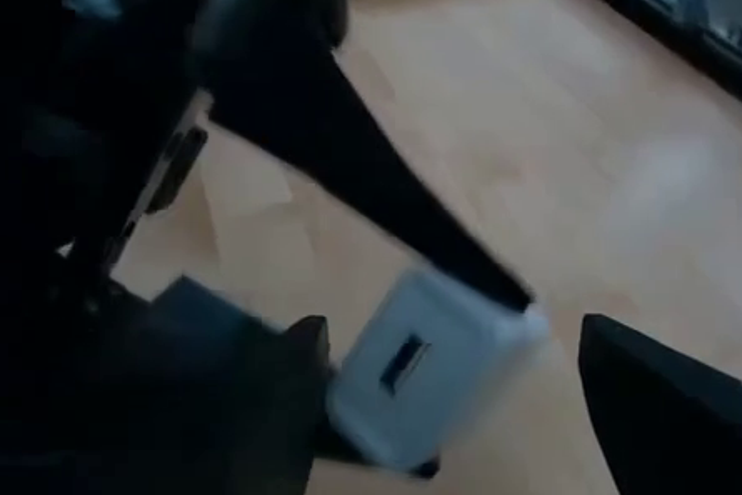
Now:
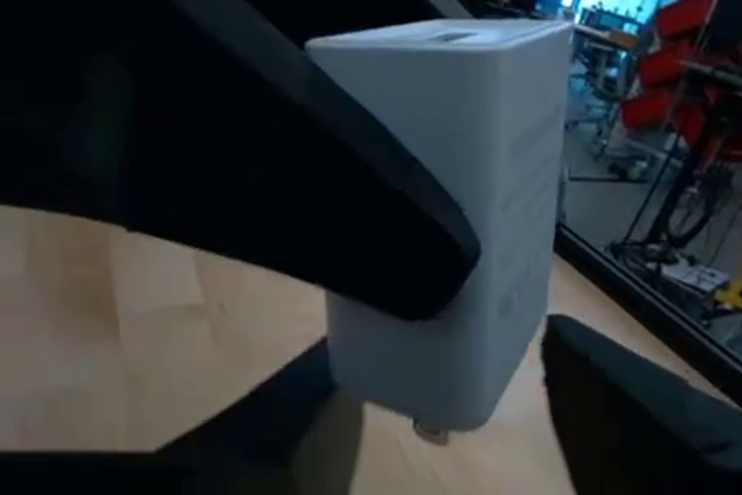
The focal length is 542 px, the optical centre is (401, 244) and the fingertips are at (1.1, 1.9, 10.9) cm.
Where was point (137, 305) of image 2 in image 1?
[233, 209]
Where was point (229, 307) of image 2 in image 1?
[321, 200]
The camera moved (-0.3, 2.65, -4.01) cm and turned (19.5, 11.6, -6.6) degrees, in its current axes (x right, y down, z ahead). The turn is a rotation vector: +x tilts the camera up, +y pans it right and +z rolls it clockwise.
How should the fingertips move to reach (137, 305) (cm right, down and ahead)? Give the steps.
Same point in image 1: (233, 209)
Lens distortion: small
With the camera's turn undone = (233, 209) rotated by (-19.5, -11.6, 6.6) degrees = (89, 374)
Shift in y = 374 - 305 = 69 px
Pixels from centre = 374 - 244 = 130 px
Depth = (focal length × move down - pixels from centre × move ahead) / shift = (542 × 2.65 - 130 × (-4.01)) / 69 = (1436.3 - (-521.3)) / 69 = 1957.6 / 69 = 28.4 cm
Right of the camera = (x - centre x) × depth / focal length = (137 - 401) × 28.4 / 542 = -13.8 cm
Down from the camera = (y - centre y) × depth / focal length = (305 - 244) × 28.4 / 542 = 3.2 cm
From the fingertips = (right, down, depth) - fingertips = (-13.8, 3.2, 28.4) - (1.1, 1.9, 10.9) = (-14.9, 1.3, 17.5) cm
Between the fingers? no
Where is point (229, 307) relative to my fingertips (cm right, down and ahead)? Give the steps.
Same point in image 1: (321, 200)
Lens distortion: small
With the camera's turn undone = (321, 200) rotated by (-19.5, -11.6, 6.6) degrees = (194, 374)
Shift in y = 374 - 307 = 67 px
Pixels from centre = 374 - 244 = 130 px
Depth = (focal length × move down - pixels from centre × move ahead) / shift = (542 × 2.65 - 130 × (-4.01)) / 67 = (1436.3 - (-521.3)) / 67 = 1957.6 / 67 = 29.2 cm
Right of the camera = (x - centre x) × depth / focal length = (229 - 401) × 29.2 / 542 = -9.3 cm
Down from the camera = (y - centre y) × depth / focal length = (307 - 244) × 29.2 / 542 = 3.4 cm
From the fingertips = (right, down, depth) - fingertips = (-9.3, 3.4, 29.2) - (1.1, 1.9, 10.9) = (-10.4, 1.5, 18.3) cm
Between the fingers? no
